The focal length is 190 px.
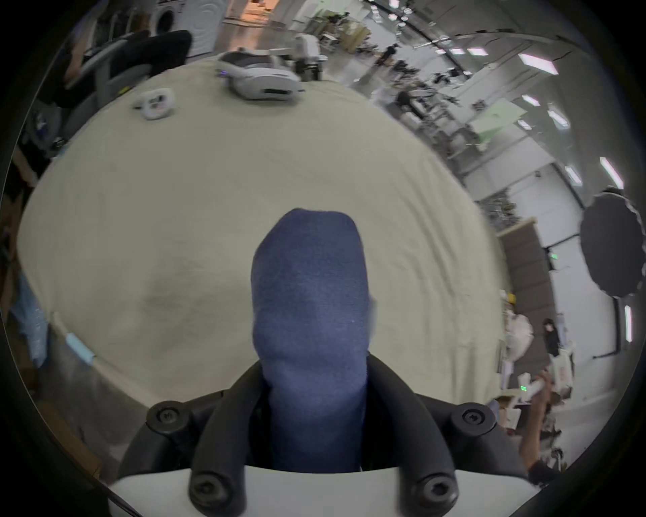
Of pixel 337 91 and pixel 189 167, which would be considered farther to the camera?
pixel 337 91

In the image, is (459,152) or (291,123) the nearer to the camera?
(291,123)

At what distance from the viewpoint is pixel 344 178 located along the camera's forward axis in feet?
1.150

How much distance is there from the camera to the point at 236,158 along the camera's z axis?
25.2cm

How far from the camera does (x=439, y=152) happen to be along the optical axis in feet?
9.418

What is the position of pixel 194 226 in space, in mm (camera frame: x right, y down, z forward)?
(-156, -40, 196)

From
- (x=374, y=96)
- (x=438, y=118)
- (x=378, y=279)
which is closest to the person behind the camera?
(x=378, y=279)

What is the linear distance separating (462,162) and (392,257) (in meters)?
4.265

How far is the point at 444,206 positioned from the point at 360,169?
1.351 ft

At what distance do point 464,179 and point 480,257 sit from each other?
3.204 metres

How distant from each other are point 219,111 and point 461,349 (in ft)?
2.577

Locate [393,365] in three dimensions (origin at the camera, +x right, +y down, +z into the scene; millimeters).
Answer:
(113, 172, 266)

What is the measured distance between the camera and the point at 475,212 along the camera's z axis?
34.39 inches

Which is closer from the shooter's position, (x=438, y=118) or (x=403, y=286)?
(x=403, y=286)

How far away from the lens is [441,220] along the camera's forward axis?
0.521 metres

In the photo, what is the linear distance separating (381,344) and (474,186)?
3.553m

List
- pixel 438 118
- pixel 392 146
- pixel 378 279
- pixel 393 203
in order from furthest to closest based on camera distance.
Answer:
pixel 438 118
pixel 392 146
pixel 393 203
pixel 378 279

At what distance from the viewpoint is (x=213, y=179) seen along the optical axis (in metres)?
0.224

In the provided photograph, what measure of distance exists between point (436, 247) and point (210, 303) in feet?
1.629

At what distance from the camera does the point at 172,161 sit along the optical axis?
0.649ft

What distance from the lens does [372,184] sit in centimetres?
38.9

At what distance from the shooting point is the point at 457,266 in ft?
1.573

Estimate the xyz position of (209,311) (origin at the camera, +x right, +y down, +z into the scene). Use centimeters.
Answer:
(-12.3, 5.6, 17.7)
